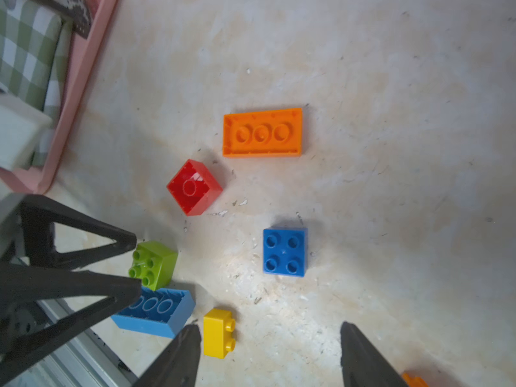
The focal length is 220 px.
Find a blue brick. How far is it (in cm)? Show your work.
Pixel: (284, 242)
Edges: (285, 229), (285, 274)
Apparent size = 274 - 229 = 45 px
Physical size ~ 3.1 cm
Depth = focal length * physical size / apparent size = 220 * 3.1 / 45 = 15.2 cm
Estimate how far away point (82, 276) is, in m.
0.127
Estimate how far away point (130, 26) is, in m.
0.223
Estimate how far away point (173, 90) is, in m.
0.209
